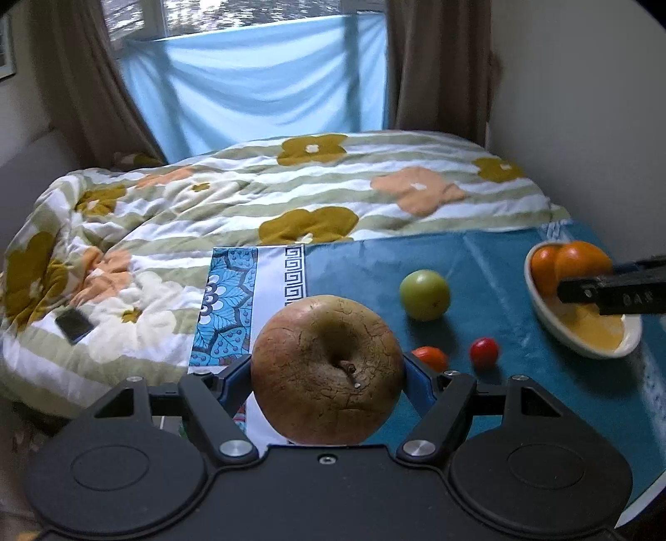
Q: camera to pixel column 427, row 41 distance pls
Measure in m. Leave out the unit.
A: 1.013
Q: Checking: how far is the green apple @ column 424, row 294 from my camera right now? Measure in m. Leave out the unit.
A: 0.297
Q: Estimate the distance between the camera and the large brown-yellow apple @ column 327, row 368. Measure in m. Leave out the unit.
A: 0.116
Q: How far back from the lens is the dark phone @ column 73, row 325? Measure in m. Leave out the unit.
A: 0.580
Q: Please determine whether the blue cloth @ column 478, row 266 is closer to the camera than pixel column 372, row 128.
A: Yes
